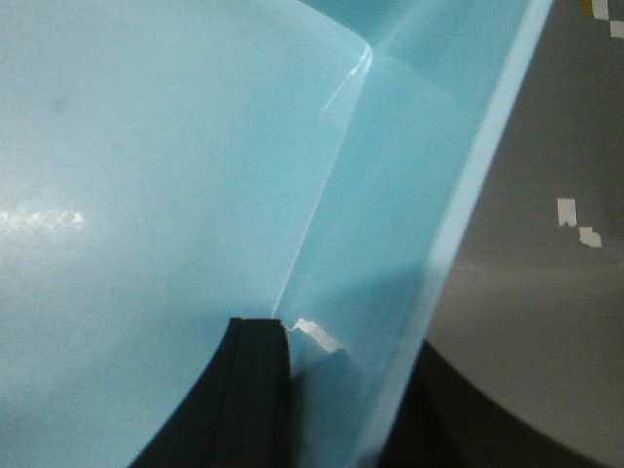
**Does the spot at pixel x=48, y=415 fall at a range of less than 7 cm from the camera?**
No.

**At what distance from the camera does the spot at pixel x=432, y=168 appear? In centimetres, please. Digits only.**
10.0

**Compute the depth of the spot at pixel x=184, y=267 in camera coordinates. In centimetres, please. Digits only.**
14.8

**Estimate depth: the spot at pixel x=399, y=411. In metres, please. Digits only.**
0.077

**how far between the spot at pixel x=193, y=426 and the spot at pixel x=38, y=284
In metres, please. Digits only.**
0.090

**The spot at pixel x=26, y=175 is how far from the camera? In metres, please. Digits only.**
0.139

